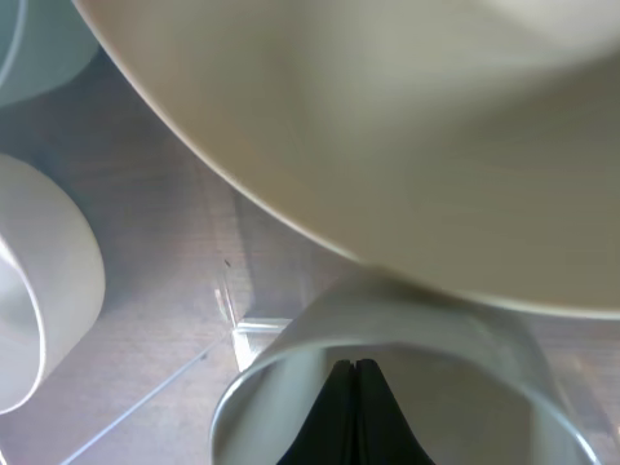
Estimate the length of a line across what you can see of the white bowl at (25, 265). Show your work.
Actual span ≈ 10.2 cm
Edges: (25, 164), (25, 401)
Span in pixels = 401 − 164 = 237 px
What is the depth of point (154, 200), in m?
0.18
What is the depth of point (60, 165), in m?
0.18
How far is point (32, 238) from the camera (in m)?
0.16
